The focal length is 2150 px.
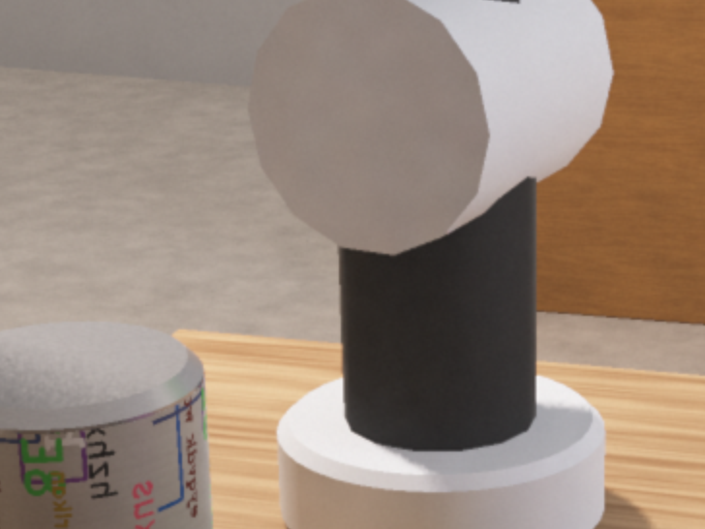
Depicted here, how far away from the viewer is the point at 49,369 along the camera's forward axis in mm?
549

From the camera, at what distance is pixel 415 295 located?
0.67 meters

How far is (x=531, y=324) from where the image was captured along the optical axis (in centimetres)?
69.6

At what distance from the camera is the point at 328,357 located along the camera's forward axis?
87.6 centimetres

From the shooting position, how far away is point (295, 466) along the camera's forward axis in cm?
69.3

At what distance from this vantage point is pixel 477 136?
0.63 metres
